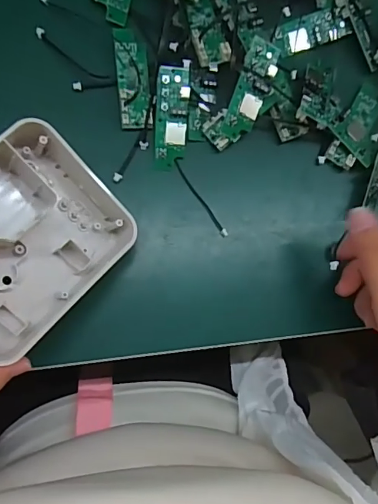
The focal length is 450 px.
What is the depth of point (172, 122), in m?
0.329
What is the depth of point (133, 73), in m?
0.328
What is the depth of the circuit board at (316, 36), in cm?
35.2
